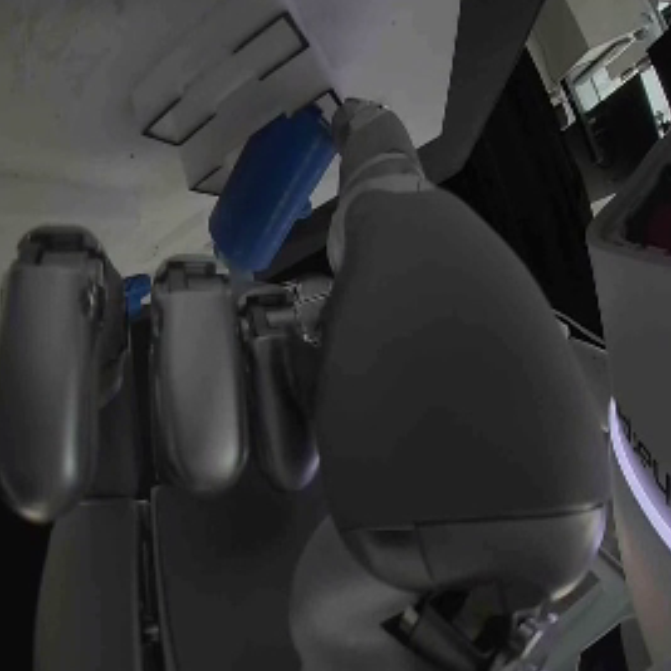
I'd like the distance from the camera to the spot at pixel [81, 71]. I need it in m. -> roughly 0.063 metres
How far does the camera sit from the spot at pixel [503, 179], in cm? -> roughly 114.4 centimetres
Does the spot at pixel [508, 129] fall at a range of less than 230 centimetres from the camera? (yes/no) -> yes
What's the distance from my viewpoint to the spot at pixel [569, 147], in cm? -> roughly 107.1 centimetres
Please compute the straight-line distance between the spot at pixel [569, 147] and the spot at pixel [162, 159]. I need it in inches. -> roughly 58.3 inches
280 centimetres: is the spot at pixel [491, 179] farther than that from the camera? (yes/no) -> no
